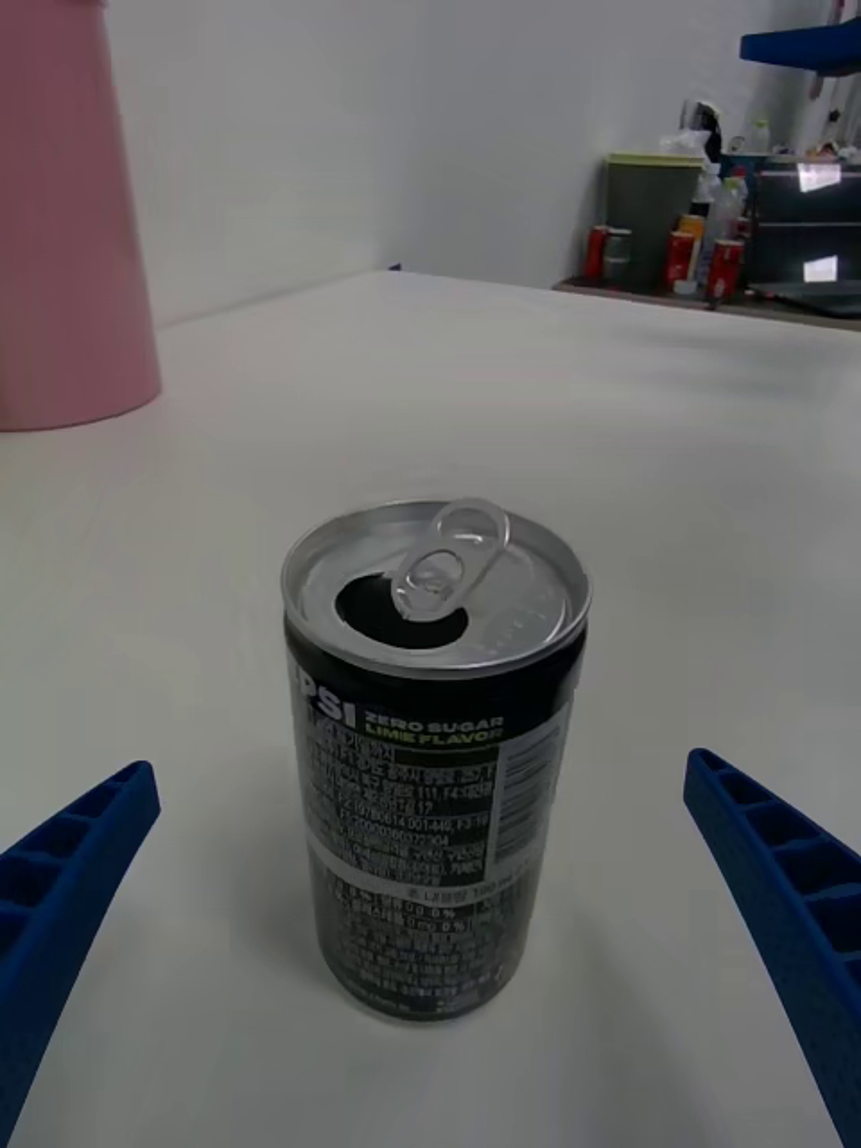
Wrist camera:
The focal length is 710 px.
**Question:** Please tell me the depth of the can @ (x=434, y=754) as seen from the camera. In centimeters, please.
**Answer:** 10.9 centimeters

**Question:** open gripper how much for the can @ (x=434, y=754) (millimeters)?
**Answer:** 48 millimeters

